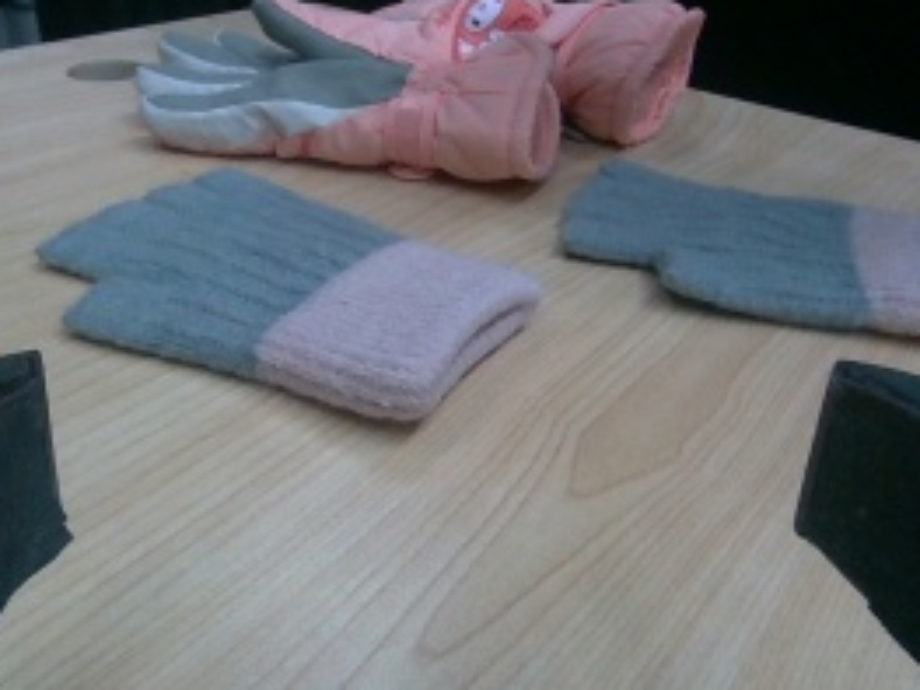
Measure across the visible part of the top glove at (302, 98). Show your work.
Actual size ~ 19.4 cm
Opposite edges: (140, 91), (556, 111)
Apparent size = sqrt((556 - 140)**2 + (111 - 91)**2) = 416 px
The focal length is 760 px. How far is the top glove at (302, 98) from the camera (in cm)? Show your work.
Depth = focal length * actual size / apparent size = 760 * 19.4 / 416 = 35.4 cm
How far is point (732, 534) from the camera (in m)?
0.173
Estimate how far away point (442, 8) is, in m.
0.408
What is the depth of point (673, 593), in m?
0.158
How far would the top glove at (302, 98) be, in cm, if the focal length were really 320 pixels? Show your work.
Depth = focal length * actual size / apparent size = 320 * 19.4 / 416 = 14.9 cm
